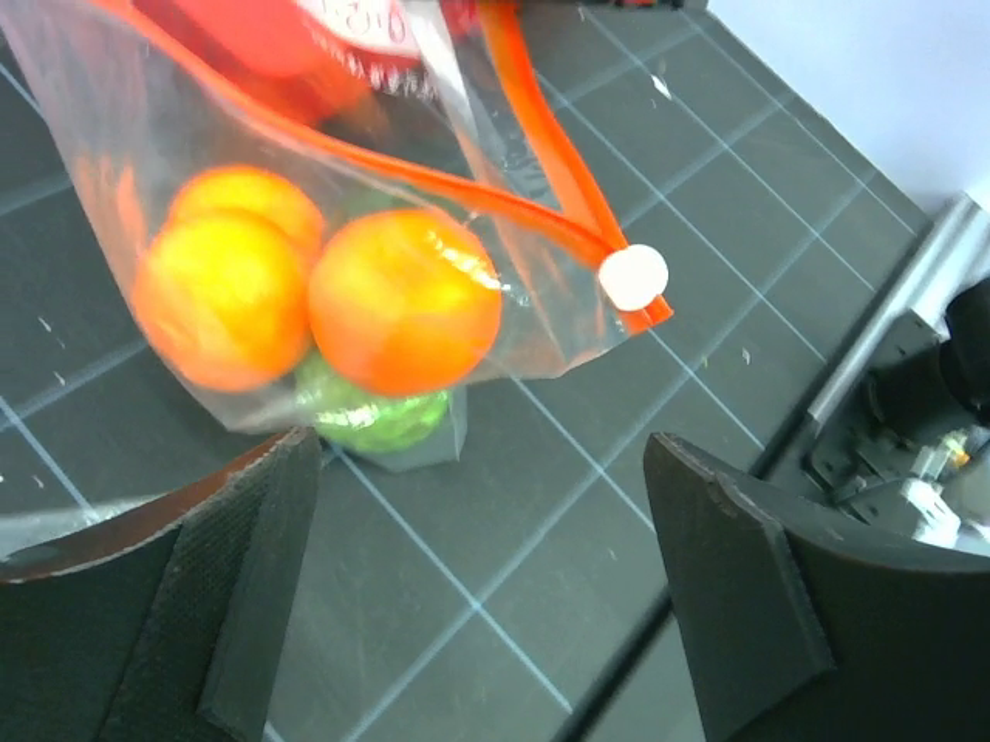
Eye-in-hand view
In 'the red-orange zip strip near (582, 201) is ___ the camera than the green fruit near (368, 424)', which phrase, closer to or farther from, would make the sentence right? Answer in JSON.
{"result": "closer to"}

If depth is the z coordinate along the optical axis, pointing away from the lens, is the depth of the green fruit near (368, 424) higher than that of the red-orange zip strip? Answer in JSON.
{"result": "yes"}

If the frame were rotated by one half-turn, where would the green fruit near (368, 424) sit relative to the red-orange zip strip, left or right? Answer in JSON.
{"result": "right"}

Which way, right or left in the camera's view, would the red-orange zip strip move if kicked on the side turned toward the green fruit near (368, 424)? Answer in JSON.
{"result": "right"}

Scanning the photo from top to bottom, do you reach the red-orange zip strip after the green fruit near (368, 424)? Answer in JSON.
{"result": "no"}

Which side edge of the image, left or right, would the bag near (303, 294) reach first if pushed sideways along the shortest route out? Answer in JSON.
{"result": "left"}

